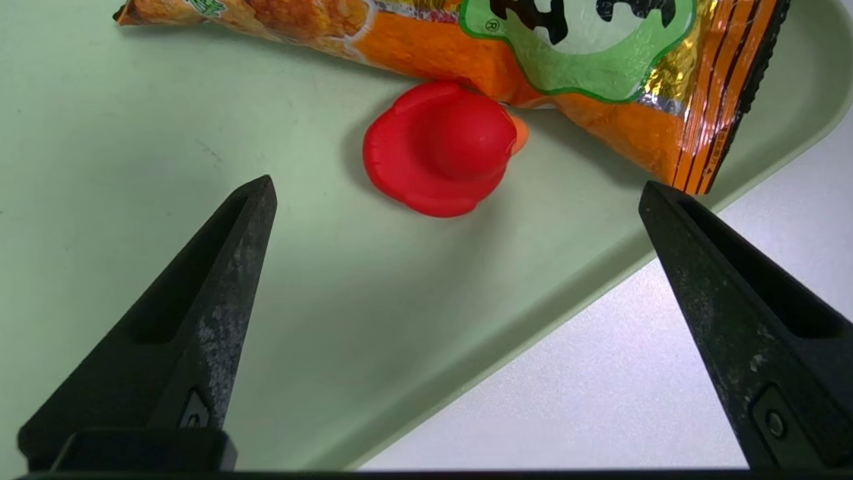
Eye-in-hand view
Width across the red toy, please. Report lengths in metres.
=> 0.045 metres
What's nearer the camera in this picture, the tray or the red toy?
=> the red toy
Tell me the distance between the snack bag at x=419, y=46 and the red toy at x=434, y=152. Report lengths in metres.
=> 0.033 metres
